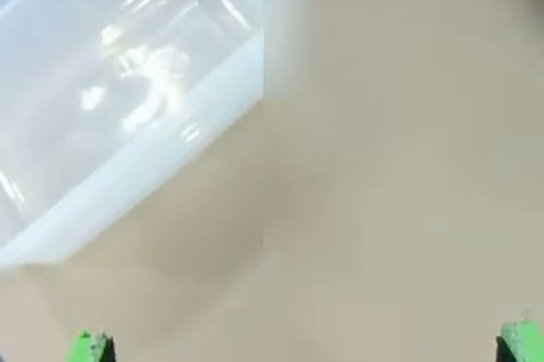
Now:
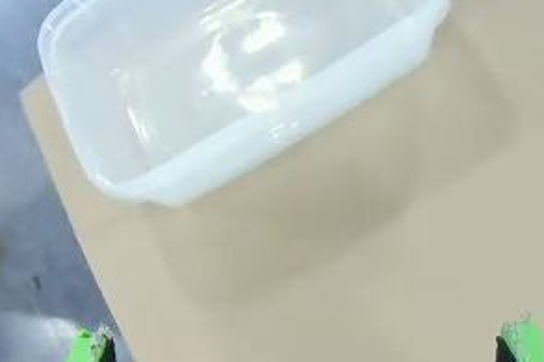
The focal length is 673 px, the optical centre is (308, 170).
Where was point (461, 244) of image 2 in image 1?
[346, 259]
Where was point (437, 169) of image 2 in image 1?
[312, 186]
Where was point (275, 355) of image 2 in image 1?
out of view
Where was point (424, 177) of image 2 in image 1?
[299, 195]
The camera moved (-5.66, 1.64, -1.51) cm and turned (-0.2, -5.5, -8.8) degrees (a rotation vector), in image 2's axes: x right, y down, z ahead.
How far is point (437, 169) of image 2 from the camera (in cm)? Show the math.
Match in image 1: (312, 186)
Lens distortion: small
With the camera's turn undone = (312, 186) rotated by (0.2, 5.5, 8.8) degrees = (374, 189)
Disparity in x = 374 - 437 = -63 px
Pixels from centre = 374 - 308 = 66 px
Depth = (focal length * move right - pixels from centre * move ahead) / disparity = (673 * (-5.66) - 66 * (-1.51)) / (-63) = (-3809.18 - (-99.66)) / (-63) = -3709.52 / (-63) = 58.9 cm
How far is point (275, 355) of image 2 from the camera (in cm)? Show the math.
Match in image 1: out of view, so can't triangulate
Estimated depth ~ 56.1 cm
